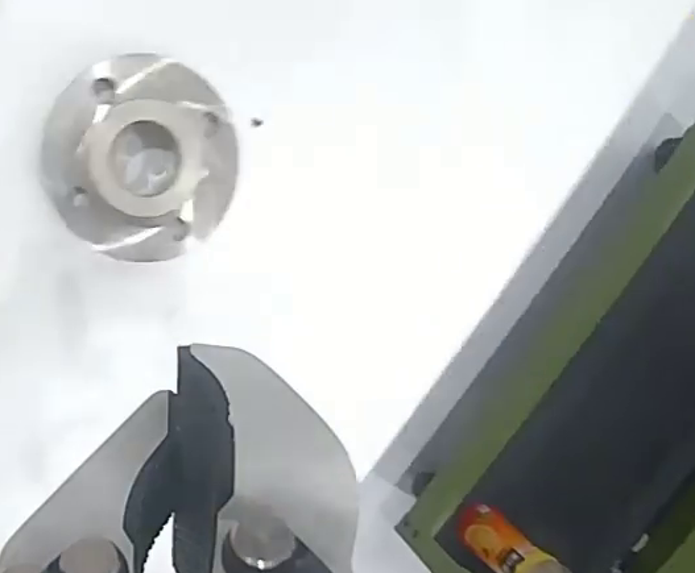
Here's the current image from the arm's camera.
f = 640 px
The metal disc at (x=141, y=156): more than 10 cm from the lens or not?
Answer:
yes
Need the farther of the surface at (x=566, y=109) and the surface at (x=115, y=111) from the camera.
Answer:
the surface at (x=566, y=109)
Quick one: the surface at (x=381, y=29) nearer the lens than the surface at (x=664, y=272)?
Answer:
yes
